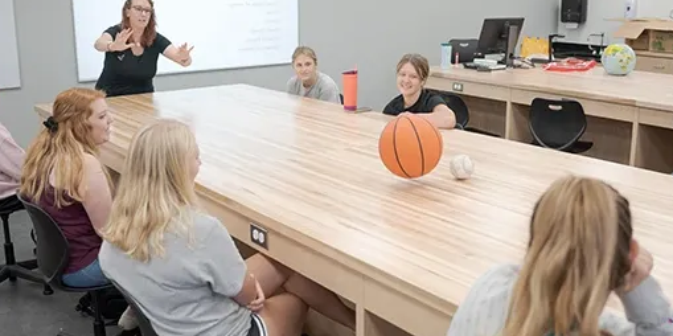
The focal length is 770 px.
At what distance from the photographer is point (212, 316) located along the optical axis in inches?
79.2

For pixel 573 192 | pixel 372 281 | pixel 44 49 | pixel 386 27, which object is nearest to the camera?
pixel 573 192

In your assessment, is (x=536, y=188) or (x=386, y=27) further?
(x=386, y=27)

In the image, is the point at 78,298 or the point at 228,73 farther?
the point at 228,73

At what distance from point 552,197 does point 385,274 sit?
689mm

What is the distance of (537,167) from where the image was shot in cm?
285

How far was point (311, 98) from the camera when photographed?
15.2 ft

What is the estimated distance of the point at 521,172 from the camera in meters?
2.77

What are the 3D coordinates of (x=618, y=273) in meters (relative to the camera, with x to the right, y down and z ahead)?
(0.44, 0.16, 1.20)

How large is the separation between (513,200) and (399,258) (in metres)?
0.64

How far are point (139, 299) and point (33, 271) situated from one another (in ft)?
7.19

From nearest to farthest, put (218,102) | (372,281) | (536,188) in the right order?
(372,281), (536,188), (218,102)

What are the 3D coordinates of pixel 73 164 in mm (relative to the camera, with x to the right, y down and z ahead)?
(-900, -10, 2688)

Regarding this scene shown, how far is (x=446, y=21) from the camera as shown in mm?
7929

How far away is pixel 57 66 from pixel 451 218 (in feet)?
14.2

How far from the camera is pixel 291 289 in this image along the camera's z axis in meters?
2.47

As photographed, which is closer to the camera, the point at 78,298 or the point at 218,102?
the point at 78,298

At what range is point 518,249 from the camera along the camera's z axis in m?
1.96

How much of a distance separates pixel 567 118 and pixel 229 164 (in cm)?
262

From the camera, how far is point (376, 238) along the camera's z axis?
81.6 inches

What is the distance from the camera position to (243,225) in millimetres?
2486

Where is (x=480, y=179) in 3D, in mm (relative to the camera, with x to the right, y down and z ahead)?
(503, 39, 2685)

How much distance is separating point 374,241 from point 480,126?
443 centimetres
